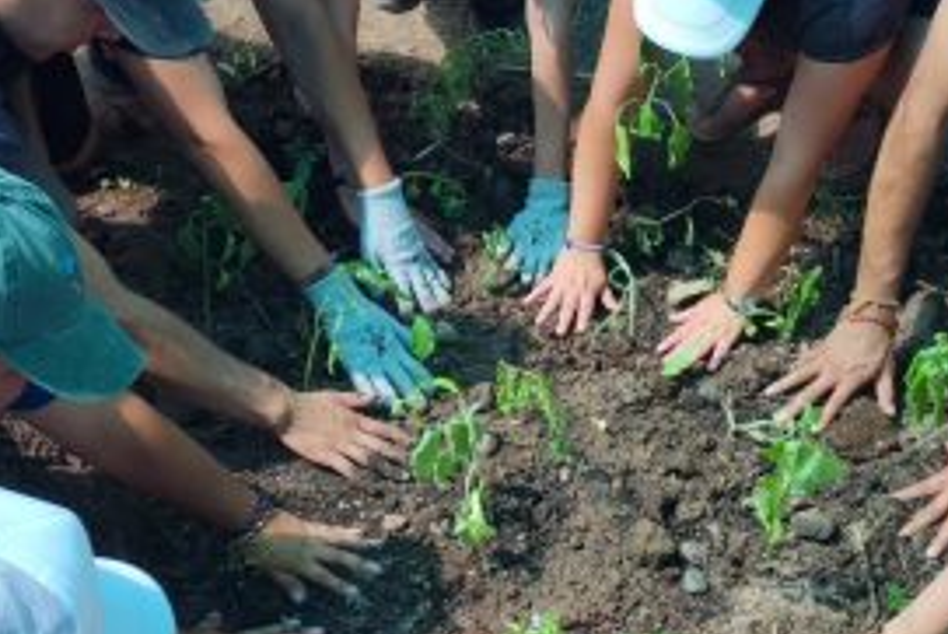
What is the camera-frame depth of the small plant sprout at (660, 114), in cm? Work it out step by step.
Edge pixels: (666, 53), (663, 169)
Physical size across the line of sight ≈ 24.3 cm
Size in the image = √((666 - 663)² + (169 - 53)²) = 116 px
Focal length ≈ 1510 px
Depth = focal length × physical size / size in the image = 1510 × 24.3 / 116 = 316.3 cm
